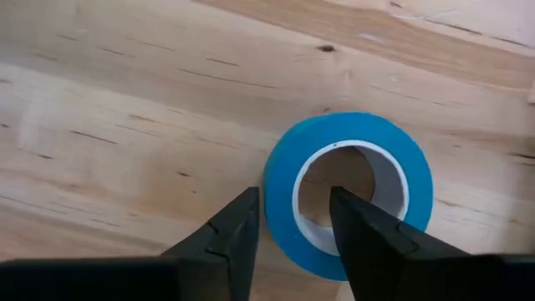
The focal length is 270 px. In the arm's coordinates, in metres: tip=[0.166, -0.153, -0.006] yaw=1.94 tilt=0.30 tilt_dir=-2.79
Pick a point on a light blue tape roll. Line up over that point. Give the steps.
Light blue tape roll: pixel (351, 125)
Spot straight below the gripper: (299, 196)
Offset right in the picture: about 0.015 m
Offset up in the picture: about 0.027 m
Picture right, in the arm's axes = (cos(yaw), sin(yaw)) = (cos(1.94), sin(1.94)) = (-0.361, 0.933)
Picture up, in the arm's axes = (-sin(yaw), cos(yaw)) = (-0.933, -0.361)
Move = offset right * picture right + offset up * picture up = 0.015 * (-0.361, 0.933) + 0.027 * (-0.933, -0.361) = (-0.031, 0.004) m
New position = tip + move = (0.166, -0.153) + (-0.031, 0.004) = (0.135, -0.149) m
Length of the move = sqrt((-0.031)^2 + 0.004^2) = 0.031 m
Lined up to begin with (within 0.02 m)? 0.031 >= 0.02, so no
